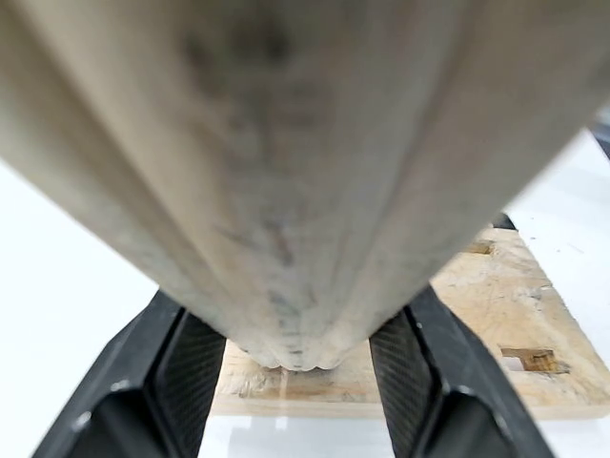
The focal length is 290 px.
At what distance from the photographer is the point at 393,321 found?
66 mm

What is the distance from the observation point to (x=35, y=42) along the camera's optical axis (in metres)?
0.03

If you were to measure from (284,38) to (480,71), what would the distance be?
1.9 cm

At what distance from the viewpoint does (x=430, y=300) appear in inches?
2.57

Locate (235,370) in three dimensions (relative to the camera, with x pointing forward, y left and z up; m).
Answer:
(0.113, 0.027, -0.049)

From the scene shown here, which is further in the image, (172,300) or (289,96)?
(172,300)

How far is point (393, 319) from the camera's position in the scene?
0.218 feet

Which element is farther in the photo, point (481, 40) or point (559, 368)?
point (559, 368)

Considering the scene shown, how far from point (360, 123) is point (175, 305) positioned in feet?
0.18

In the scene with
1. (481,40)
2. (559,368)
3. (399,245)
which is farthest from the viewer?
(559,368)

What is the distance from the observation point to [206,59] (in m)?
0.03

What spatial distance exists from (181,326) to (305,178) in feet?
0.14

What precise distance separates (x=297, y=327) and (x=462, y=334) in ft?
0.12

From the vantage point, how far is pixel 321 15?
0.03 m

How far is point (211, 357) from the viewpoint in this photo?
7.2 cm

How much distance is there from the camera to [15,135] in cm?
3.3

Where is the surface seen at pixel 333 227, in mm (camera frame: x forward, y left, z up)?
(46, -5, 3)

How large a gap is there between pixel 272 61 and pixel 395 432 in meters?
0.08

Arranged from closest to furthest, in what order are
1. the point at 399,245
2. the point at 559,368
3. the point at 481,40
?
1. the point at 481,40
2. the point at 399,245
3. the point at 559,368

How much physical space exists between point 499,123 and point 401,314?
43mm

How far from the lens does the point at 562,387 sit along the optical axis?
13.4 centimetres

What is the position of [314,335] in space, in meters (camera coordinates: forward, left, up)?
(0.072, -0.002, -0.023)

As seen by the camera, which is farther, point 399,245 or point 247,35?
point 399,245
